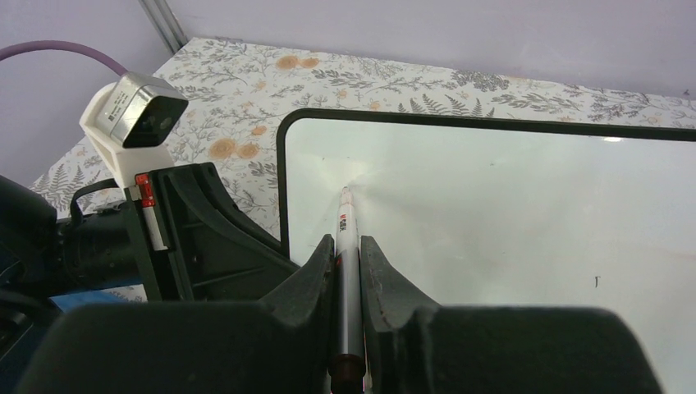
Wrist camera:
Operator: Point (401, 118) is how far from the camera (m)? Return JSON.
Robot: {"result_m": 0.198}
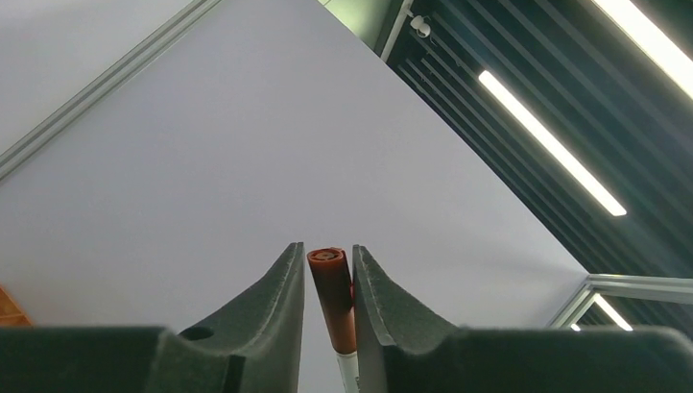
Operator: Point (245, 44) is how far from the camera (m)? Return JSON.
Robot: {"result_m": 0.917}
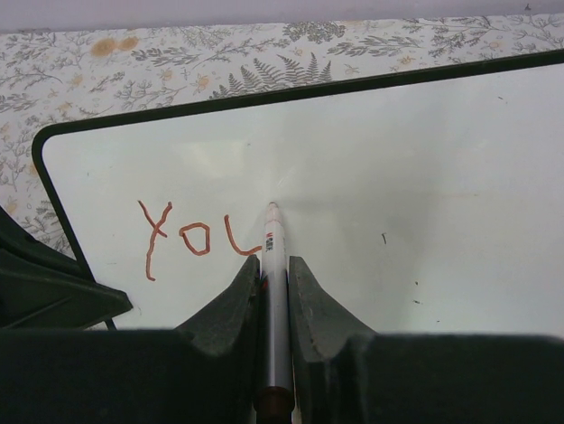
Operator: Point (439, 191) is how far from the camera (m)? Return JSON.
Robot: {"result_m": 0.206}
